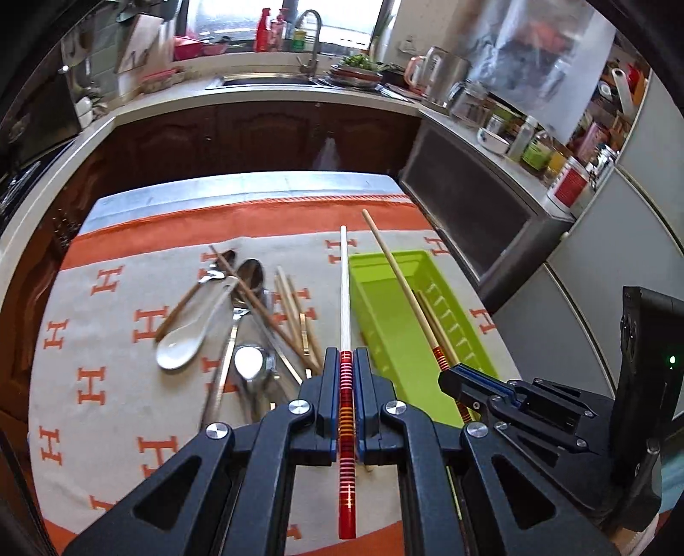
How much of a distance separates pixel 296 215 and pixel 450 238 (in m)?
0.61

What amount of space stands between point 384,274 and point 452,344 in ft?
0.41

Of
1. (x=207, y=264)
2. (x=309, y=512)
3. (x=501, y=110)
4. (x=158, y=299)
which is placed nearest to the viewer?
(x=309, y=512)

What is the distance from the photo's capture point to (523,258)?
59.9 centimetres

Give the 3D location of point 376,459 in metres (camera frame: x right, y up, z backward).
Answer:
(0.011, -0.052, -0.068)

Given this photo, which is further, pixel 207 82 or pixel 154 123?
pixel 207 82

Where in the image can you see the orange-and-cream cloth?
[107,342]

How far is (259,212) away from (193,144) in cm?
55.9

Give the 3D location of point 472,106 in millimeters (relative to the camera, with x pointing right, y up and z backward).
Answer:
(518, 721, -749)

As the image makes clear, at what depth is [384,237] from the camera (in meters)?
0.41

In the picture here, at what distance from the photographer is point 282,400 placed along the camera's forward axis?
23.2 cm

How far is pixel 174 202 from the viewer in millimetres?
375

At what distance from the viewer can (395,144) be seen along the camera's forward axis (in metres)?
0.92

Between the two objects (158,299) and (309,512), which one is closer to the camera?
(309,512)

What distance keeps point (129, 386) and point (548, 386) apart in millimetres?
372

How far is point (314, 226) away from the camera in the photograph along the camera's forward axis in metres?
0.39

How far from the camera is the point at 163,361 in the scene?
21.8 cm

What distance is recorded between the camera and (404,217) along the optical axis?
1.506ft
